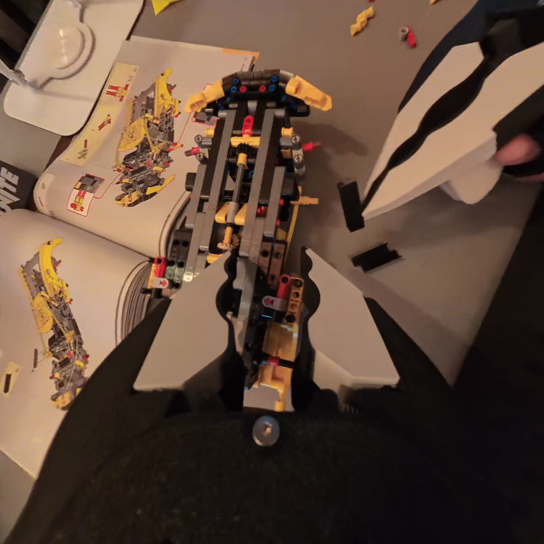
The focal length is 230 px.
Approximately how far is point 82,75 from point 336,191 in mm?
382

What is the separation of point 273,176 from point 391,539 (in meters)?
0.176

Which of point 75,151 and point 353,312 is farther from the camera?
point 75,151

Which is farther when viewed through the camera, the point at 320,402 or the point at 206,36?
the point at 206,36

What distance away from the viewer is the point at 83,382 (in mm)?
246

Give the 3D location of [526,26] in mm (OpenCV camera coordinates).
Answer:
(122, -118, 109)

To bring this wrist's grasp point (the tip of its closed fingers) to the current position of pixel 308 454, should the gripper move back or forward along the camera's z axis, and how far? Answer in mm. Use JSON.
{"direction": "back", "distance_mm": 106}

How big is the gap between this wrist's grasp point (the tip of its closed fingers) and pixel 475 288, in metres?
0.170

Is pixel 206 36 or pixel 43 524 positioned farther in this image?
pixel 206 36

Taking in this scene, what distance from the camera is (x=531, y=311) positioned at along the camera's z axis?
0.526ft

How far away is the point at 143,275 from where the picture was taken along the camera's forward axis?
8.53 inches

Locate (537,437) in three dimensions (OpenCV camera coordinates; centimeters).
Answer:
(17.4, 10.8, 14.9)

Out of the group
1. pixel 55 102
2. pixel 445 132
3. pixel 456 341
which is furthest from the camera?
pixel 55 102

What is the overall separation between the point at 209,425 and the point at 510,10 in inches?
8.40

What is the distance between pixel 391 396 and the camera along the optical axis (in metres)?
0.060

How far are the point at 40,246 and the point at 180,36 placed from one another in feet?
0.983

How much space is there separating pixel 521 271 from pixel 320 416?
0.701ft

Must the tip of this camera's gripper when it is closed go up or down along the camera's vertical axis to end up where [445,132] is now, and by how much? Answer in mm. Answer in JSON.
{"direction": "up", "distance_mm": 55}

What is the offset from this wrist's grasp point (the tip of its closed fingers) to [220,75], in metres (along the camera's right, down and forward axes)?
(-0.060, -0.213, 0.111)

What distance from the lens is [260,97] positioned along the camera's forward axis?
0.180m

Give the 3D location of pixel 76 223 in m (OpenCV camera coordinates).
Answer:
(-0.223, -0.055, 0.259)

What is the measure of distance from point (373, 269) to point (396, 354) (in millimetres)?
144

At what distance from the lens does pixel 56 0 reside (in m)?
0.338

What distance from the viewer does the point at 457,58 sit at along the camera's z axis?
0.125 meters

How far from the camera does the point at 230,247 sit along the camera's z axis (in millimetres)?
167

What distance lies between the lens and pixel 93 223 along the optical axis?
0.820 ft

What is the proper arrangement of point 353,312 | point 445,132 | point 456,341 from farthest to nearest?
point 456,341 > point 445,132 > point 353,312
